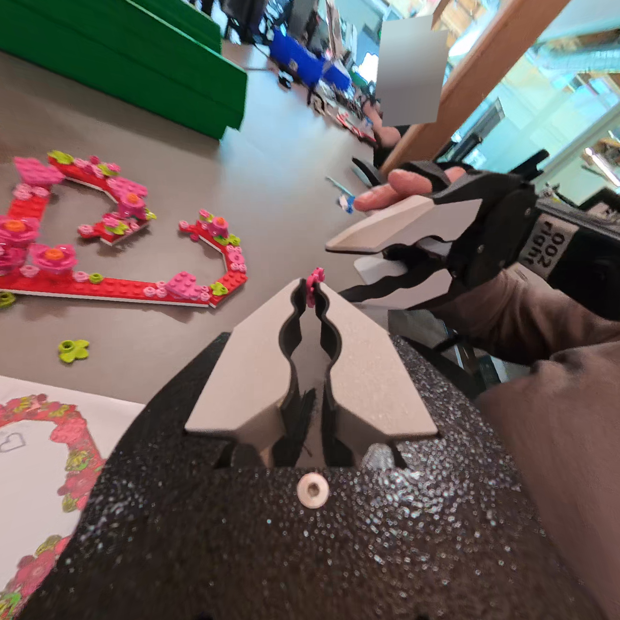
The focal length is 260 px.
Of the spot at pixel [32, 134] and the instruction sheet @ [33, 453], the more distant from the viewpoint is the spot at pixel [32, 134].
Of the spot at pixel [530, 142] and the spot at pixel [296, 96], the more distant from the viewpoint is the spot at pixel [530, 142].
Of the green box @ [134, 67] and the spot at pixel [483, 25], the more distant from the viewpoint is the spot at pixel [483, 25].
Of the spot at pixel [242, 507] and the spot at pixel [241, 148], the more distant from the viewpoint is the spot at pixel [241, 148].
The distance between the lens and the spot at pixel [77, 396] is fifteen centimetres.
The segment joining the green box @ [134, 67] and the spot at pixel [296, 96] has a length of one hundred one centimetres.
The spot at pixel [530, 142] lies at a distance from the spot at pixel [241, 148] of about five hundred two centimetres.
